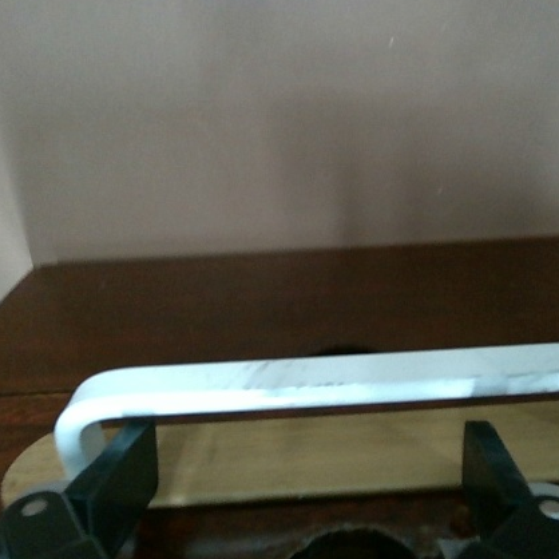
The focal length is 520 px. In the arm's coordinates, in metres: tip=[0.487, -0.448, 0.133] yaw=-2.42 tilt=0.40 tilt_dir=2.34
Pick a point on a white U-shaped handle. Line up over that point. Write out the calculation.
White U-shaped handle: at (504, 371)
Going straight down, the gripper lands at: (308, 449)
Gap right in the picture ≈ 0.056 m
Gap up in the picture ≈ 0.036 m
Picture right, in the arm's axes = (cos(yaw), sin(yaw)) = (cos(-2.42), sin(-2.42)) = (-0.751, -0.661)
Picture up, in the arm's axes = (-sin(yaw), cos(yaw)) = (0.661, -0.751)
Move = gap right × picture right + gap up × picture up = 0.056 × (-0.751, -0.661) + 0.036 × (0.661, -0.751) = (-0.018, -0.064) m
Target = tip + move = (0.487, -0.448) + (-0.018, -0.064) = (0.469, -0.512) m
Length of the move = √((-0.018)² + (-0.064)²) = 0.066 m
Lined up to begin with (within 0.02 m)? 0.066 ≥ 0.02, so no
